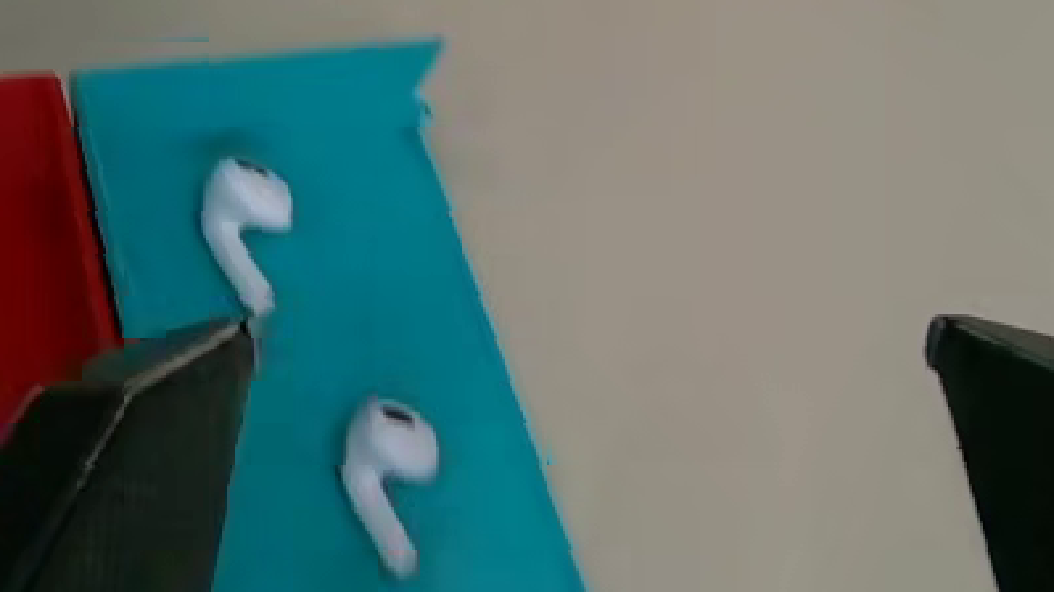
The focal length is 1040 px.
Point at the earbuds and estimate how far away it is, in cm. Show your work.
Location: (381, 455)
Edge pixels: (375, 550), (399, 406)
Apparent size = √((399 − 375)² + (550 − 406)²) = 146 px
Real size ≈ 2.8 cm
Depth = focal length × real size ÷ apparent size = 1040 × 2.8 ÷ 146 = 19.9 cm
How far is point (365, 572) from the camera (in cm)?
19.5
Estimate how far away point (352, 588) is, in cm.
19.2
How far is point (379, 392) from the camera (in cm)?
21.2
